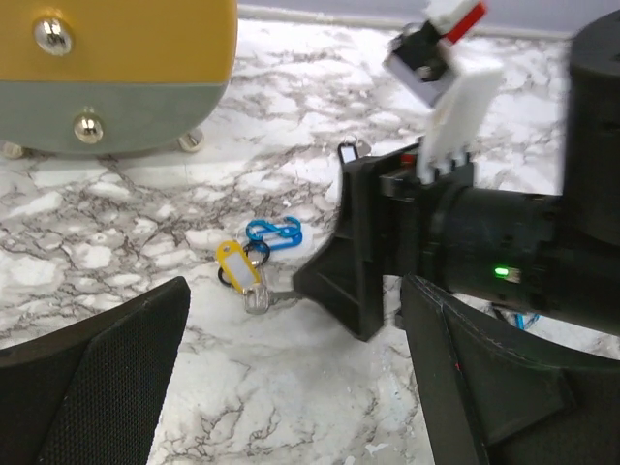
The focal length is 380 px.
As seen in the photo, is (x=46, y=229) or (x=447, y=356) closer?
(x=447, y=356)

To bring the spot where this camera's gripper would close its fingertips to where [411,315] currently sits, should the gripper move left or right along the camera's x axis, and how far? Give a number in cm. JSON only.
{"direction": "right", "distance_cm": 4.2}

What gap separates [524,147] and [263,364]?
0.432 metres

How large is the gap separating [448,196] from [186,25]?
209 mm

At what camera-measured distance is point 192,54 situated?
0.909ft

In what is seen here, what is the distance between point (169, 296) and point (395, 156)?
122mm

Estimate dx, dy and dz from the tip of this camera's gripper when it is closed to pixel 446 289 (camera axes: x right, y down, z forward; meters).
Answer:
(0.076, 0.008, 0.047)

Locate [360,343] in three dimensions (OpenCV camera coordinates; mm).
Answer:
(40, 88, 318)

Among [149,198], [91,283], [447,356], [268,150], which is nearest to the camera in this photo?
[447,356]

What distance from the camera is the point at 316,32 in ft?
1.743

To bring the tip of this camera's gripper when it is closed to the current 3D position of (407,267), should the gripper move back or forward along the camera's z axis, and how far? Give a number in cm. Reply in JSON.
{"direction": "forward", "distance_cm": 4.5}

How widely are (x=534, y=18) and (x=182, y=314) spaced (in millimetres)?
791

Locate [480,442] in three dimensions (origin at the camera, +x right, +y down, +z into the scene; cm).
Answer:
(3.6, 4.5, 8.2)

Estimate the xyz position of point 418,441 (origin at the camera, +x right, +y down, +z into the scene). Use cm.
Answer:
(8.1, 15.5, 28.8)

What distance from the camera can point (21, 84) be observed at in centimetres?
26.3

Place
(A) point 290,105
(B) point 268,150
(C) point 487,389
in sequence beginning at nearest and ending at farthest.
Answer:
1. (C) point 487,389
2. (B) point 268,150
3. (A) point 290,105

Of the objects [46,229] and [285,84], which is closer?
[46,229]

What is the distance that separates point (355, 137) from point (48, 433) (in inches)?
16.20

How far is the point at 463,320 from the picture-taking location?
0.096 meters

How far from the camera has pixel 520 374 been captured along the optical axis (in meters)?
0.066

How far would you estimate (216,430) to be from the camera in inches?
10.43

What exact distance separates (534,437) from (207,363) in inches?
10.18

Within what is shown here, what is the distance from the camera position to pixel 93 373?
3.22 inches

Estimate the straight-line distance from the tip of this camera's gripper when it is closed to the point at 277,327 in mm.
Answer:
172

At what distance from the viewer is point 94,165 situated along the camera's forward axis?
35.2cm

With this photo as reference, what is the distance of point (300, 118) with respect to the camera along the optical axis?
1.435 feet
